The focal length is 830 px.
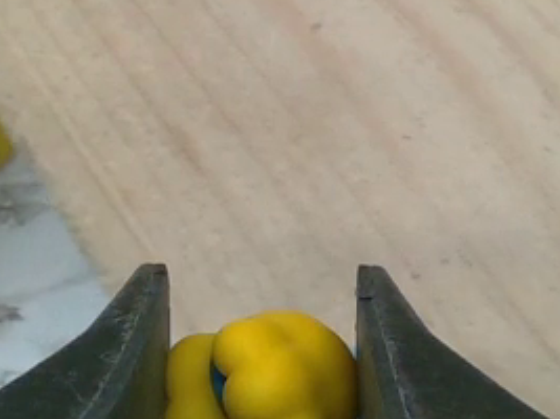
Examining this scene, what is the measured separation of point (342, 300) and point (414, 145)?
0.044m

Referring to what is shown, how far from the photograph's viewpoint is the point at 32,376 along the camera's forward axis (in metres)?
0.096

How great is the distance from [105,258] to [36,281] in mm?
497

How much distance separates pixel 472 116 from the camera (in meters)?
0.207

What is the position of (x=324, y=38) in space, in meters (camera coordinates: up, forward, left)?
(0.046, 0.222, -0.012)

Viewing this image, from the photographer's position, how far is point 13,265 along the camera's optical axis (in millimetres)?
686

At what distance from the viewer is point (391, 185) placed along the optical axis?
8.01 inches

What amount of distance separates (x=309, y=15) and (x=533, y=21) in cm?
6.0

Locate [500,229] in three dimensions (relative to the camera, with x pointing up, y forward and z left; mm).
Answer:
(-5, 196, -53)

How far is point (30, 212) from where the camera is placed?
70.2 centimetres

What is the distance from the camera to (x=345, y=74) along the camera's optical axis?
0.711 feet

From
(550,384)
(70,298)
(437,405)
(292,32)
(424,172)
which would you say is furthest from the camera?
(70,298)

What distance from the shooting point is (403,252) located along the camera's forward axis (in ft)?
0.646

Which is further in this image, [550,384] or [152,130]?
[152,130]

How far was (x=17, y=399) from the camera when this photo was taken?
0.289 feet

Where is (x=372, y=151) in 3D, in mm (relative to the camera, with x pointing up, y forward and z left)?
(15, 208, -23)

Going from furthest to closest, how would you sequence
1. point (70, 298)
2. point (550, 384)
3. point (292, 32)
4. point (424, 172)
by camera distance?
point (70, 298) → point (292, 32) → point (424, 172) → point (550, 384)

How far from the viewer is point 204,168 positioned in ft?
0.697

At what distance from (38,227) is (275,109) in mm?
522

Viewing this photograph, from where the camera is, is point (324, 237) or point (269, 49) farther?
point (269, 49)

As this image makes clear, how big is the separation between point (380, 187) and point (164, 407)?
9.3cm

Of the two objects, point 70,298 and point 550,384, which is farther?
point 70,298

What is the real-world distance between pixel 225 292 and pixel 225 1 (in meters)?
0.085
